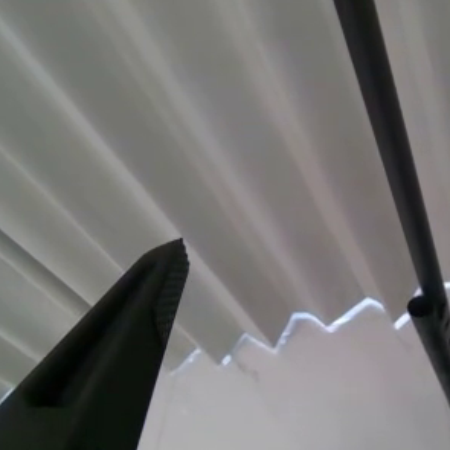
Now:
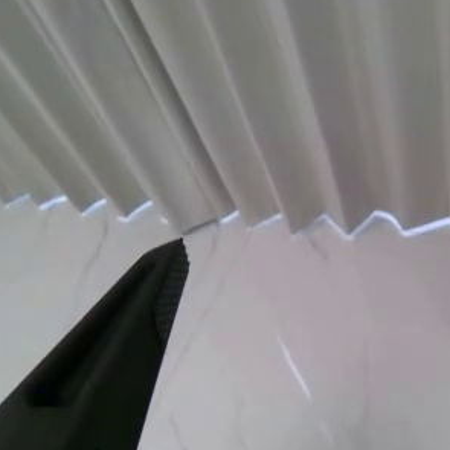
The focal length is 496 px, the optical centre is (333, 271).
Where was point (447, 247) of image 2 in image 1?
[373, 329]
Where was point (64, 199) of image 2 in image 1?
out of view
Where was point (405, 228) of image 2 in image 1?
[326, 322]
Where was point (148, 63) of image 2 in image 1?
[7, 250]
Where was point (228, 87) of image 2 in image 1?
[98, 249]
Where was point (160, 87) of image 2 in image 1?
[29, 268]
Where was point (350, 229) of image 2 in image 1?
[273, 342]
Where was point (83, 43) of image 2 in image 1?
out of view
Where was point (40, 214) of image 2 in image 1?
out of view
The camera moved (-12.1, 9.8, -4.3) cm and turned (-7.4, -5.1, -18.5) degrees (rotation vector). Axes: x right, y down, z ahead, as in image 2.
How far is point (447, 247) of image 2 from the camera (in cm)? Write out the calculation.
In image 1: (373, 329)
Lens distortion: small
With the camera's turn undone = (373, 329) rotated by (7.4, 5.1, 18.5) degrees = (406, 283)
Disparity in x = 406 - 447 = -41 px
Pixels from centre = 406 - 333 = 73 px
Depth = (focal length * move right - pixels from centre * move ahead) / disparity = (496 * (-12.1) - 73 * (-4.3)) / (-41) = (-6001.6 - (-313.9)) / (-41) = -5687.7 / (-41) = 138.7 cm
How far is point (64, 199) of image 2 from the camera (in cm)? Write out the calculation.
In image 1: out of view, so can't triangulate
Estimated depth ≈ 185.1 cm
